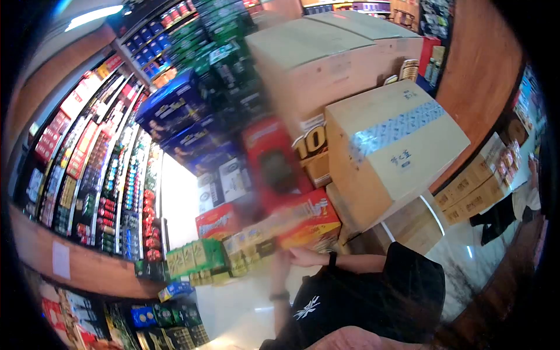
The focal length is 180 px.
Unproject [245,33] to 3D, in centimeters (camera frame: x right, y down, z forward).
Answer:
(-20.9, -85.1, 80.9)

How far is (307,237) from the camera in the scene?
0.77m

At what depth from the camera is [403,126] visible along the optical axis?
0.34m

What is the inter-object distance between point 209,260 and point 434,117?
0.93 metres

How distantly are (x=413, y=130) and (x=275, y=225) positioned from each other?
61.7cm

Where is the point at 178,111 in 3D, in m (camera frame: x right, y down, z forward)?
(-0.482, -0.303, 0.715)

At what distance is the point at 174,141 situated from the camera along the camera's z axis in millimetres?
836

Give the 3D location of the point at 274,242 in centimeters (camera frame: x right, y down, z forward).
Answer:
(-2.5, 29.3, 74.2)

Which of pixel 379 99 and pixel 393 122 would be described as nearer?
pixel 393 122

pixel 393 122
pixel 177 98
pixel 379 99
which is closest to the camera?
pixel 393 122

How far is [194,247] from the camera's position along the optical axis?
0.66 metres

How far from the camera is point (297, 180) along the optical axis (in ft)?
3.00

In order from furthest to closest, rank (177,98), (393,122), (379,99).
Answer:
1. (177,98)
2. (379,99)
3. (393,122)

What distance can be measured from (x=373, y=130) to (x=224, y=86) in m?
0.85

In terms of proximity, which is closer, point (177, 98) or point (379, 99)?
point (379, 99)

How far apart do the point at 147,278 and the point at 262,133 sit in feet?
6.08

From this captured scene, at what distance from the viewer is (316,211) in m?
0.78

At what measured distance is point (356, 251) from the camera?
697 millimetres

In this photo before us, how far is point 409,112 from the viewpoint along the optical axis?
349 millimetres

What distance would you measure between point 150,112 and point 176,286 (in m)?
1.63

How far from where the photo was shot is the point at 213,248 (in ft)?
2.34

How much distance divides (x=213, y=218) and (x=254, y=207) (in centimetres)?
24.9
